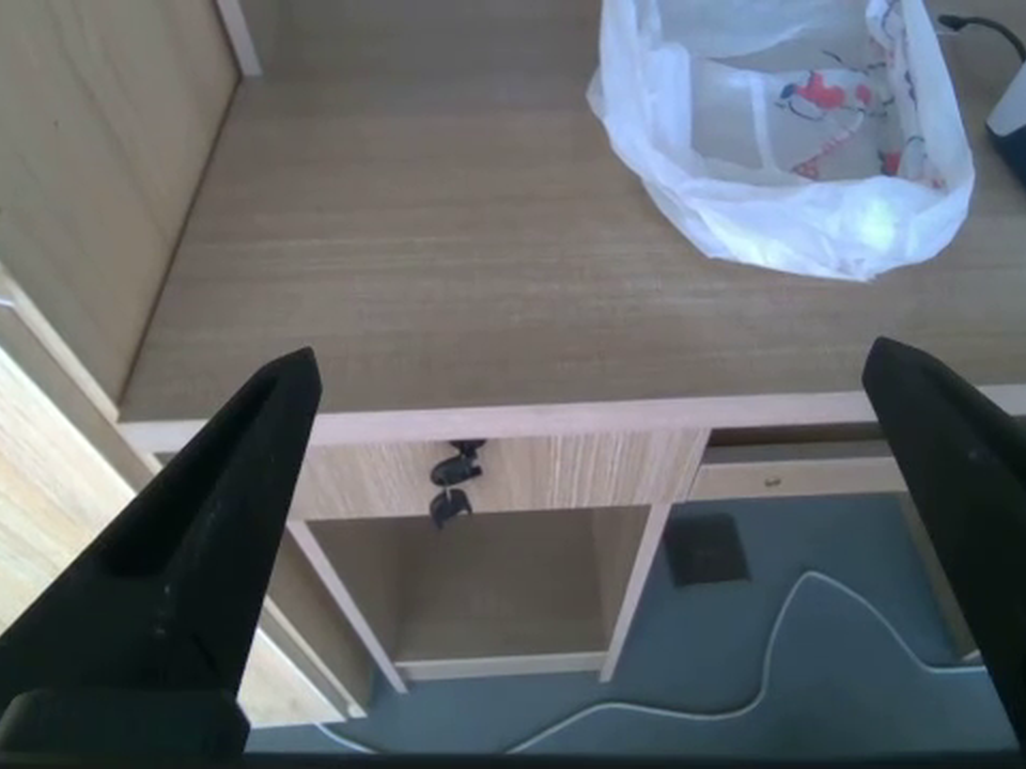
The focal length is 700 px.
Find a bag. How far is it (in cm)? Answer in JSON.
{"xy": [783, 129], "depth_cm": 49.2}
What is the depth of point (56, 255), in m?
0.316
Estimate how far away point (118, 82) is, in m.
0.369
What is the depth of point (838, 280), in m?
0.416
